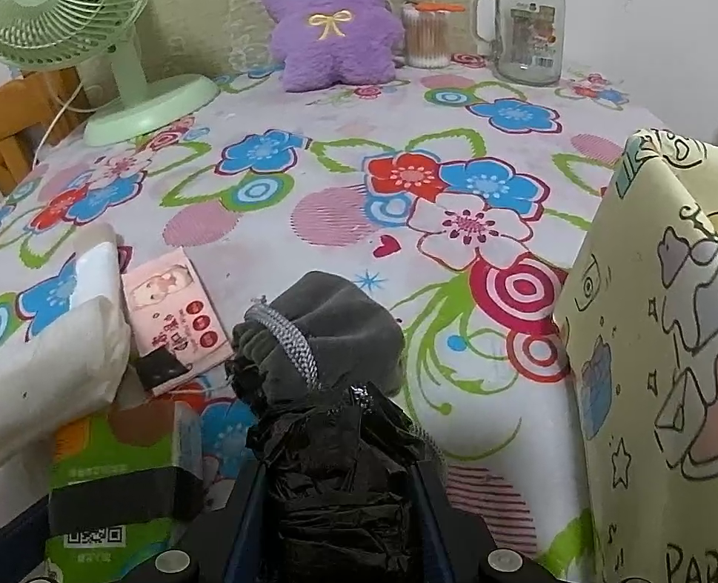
1. I'd like the distance from the camera to pixel <117, 157>.
0.394 metres.
2. From the camera, how far is pixel <446, 324>?
0.194 metres.
3. Along the viewing direction, how far away is pixel <270, 238>?
0.253 metres.
4. Pixel <450, 204> or pixel <371, 98>: which one is nearer the camera?
Pixel <450, 204>.
